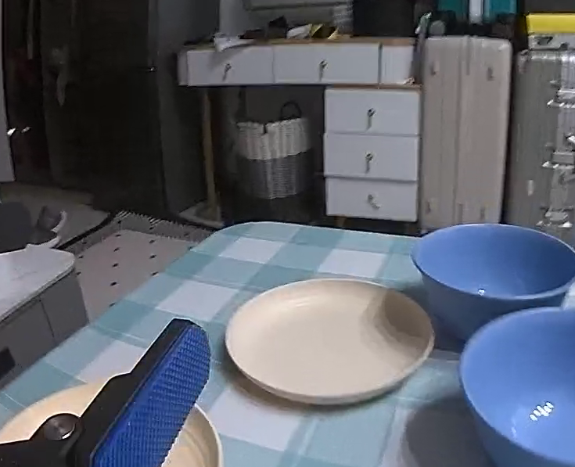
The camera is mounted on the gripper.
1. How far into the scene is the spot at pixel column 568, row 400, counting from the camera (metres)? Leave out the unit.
0.313
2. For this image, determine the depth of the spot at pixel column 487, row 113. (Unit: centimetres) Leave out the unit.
143.7
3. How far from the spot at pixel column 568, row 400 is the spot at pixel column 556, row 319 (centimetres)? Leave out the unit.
6.9
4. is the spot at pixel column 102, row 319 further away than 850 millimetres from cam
No.
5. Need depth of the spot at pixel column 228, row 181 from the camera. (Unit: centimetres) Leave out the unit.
212.6
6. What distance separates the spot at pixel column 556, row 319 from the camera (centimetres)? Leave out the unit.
32.4
